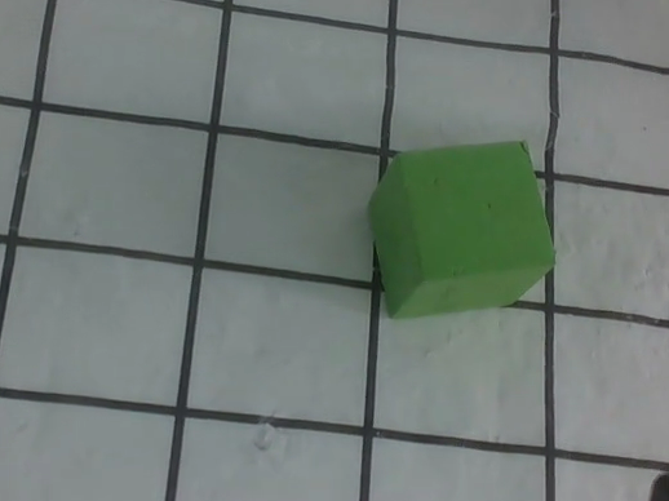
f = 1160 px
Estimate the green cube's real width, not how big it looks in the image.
4.5 cm or so.

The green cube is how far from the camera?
Around 28.1 cm.

